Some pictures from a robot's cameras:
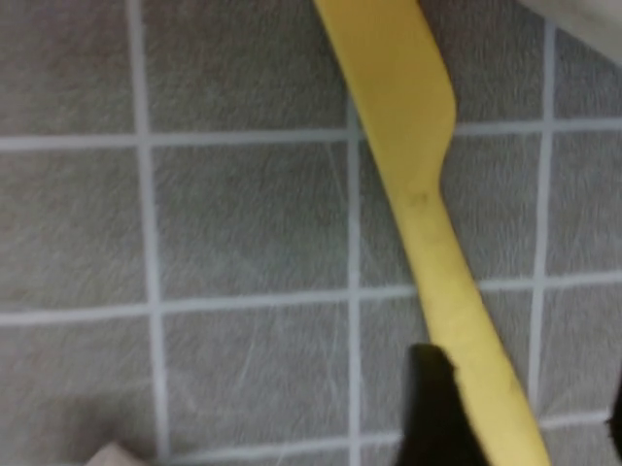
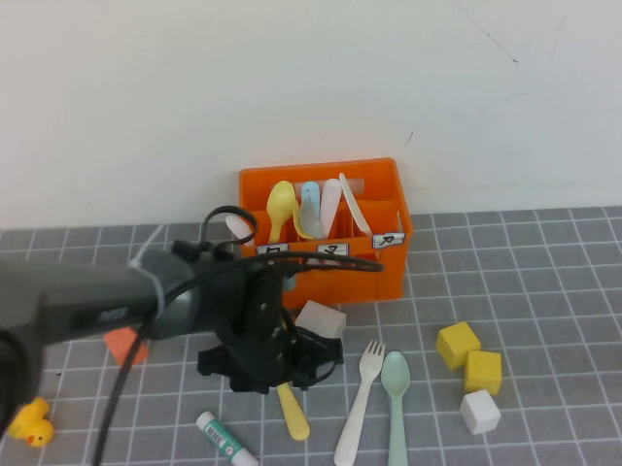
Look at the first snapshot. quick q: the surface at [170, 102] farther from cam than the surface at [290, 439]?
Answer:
no
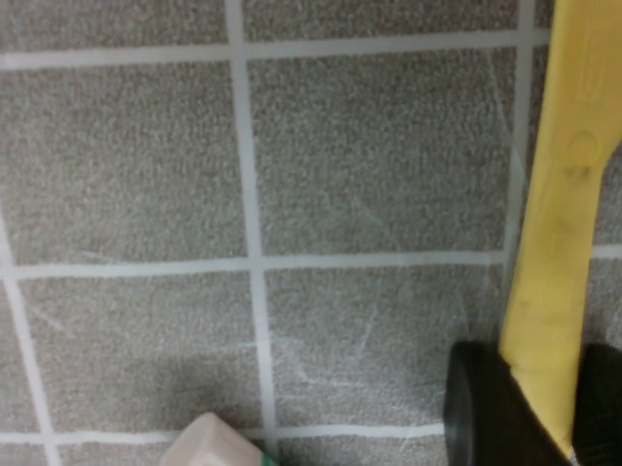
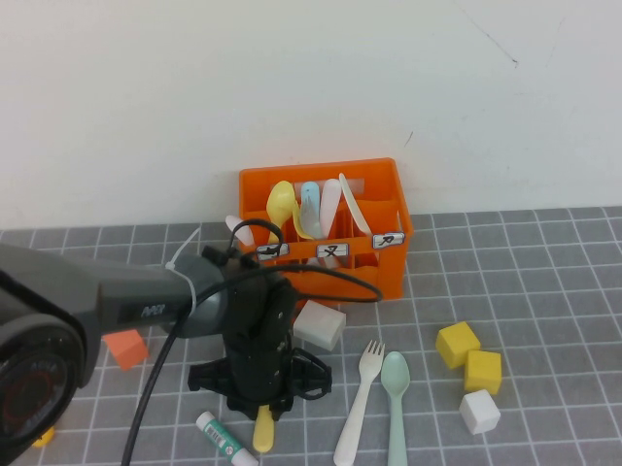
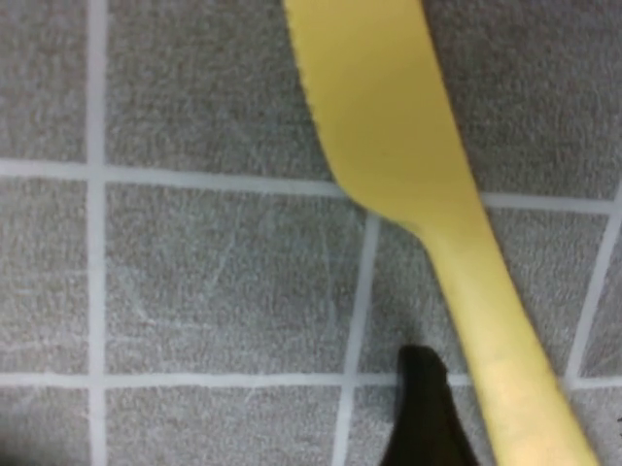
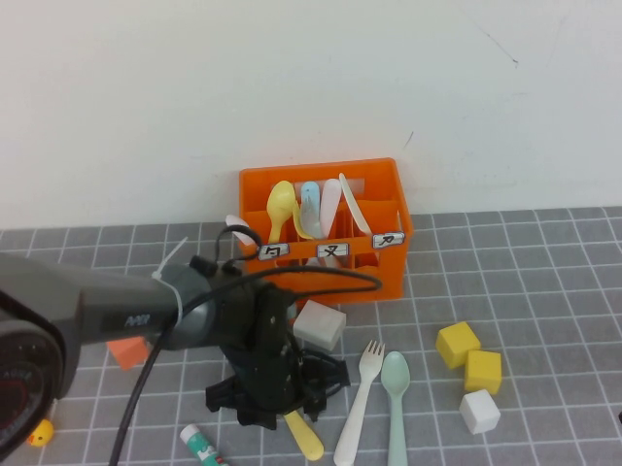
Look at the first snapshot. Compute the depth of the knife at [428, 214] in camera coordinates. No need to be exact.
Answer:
153 millimeters
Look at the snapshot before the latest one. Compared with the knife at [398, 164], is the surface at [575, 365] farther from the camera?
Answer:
yes
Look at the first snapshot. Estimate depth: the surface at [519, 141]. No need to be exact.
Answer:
161 millimeters
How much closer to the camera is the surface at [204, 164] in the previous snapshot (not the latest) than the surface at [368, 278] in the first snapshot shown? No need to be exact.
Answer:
51 millimeters
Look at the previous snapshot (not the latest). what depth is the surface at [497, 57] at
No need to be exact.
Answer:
111 millimeters
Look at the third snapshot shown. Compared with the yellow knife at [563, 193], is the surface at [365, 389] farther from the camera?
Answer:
yes
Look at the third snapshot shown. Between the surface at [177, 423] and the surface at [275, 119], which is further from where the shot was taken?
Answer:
the surface at [177, 423]
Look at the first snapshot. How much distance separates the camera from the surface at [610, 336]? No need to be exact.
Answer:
174 millimeters
